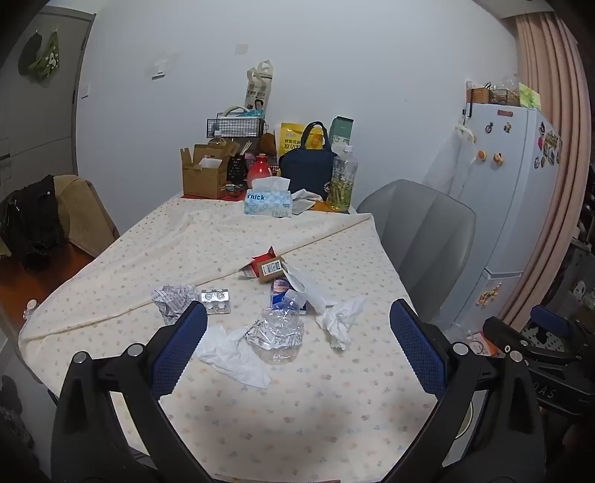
As for point [243, 48] and point [293, 368], the farther away is point [243, 48].
In this image, the depth of point [354, 48] is roughly 86 centimeters.
A string stretched from point [354, 48] to point [243, 48] would measure 58 centimeters.
Checking point [318, 46] against point [292, 398], the farther from the camera turns out to be point [318, 46].
